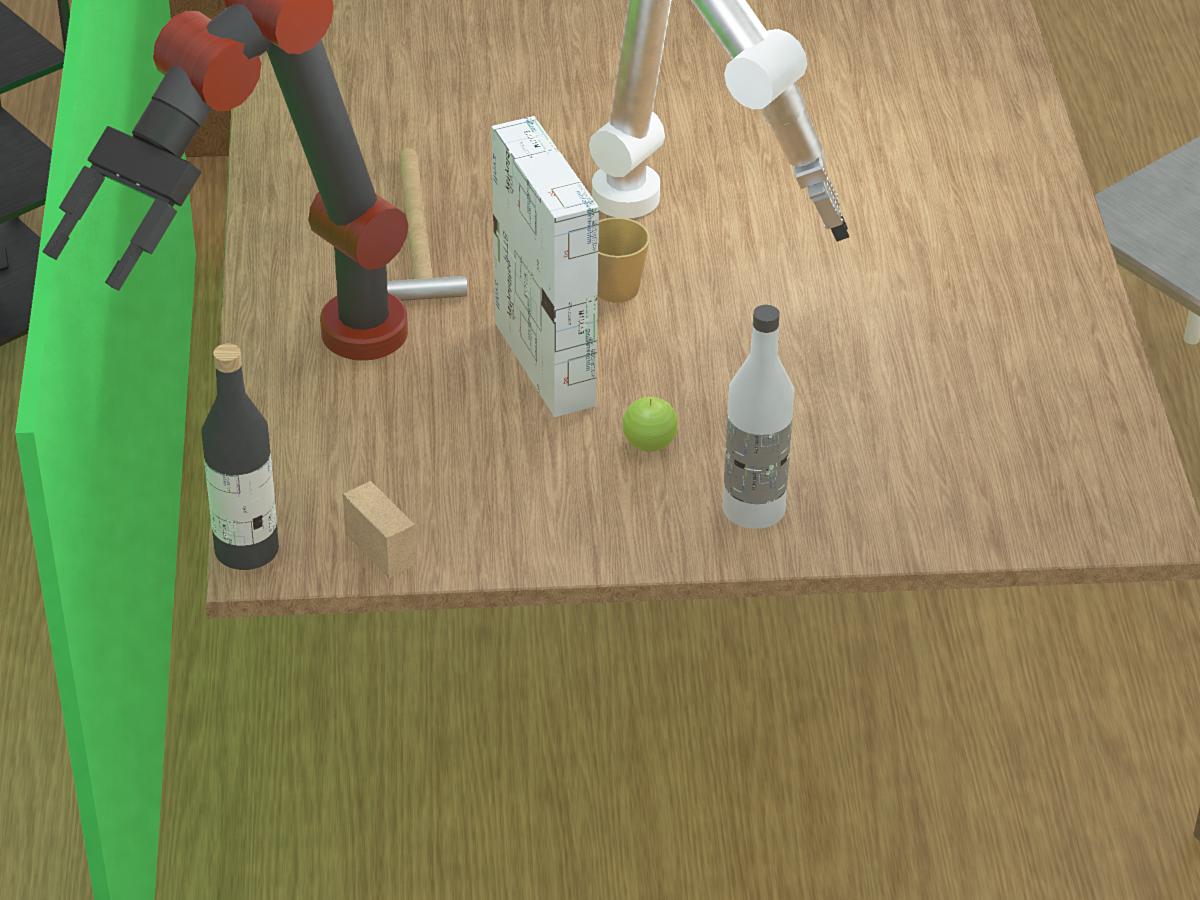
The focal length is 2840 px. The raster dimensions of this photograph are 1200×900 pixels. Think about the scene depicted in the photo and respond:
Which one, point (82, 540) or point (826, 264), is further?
point (826, 264)

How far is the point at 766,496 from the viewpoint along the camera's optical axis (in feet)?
11.012

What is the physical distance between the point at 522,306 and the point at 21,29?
5.670ft

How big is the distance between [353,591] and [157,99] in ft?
1.997

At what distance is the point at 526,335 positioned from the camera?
11.665 feet

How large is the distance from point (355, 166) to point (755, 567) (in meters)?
0.683

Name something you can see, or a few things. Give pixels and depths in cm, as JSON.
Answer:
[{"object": "bottle", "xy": [238, 470], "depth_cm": 322.3}]

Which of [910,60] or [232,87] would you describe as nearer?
[232,87]

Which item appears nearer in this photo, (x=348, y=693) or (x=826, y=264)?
(x=826, y=264)

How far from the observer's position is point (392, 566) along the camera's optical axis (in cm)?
331.0

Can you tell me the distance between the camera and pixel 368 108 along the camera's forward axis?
4028 millimetres

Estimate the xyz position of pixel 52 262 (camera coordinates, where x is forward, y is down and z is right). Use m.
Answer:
(3.309, -0.219, -0.639)

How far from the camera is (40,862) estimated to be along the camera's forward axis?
13.783 feet

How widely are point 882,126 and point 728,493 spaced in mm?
848

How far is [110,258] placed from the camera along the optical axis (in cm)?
388.3

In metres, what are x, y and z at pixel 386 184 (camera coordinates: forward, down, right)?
(3.894, -0.364, -0.293)

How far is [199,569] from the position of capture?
4.667m

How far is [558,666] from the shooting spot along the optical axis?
451.1cm
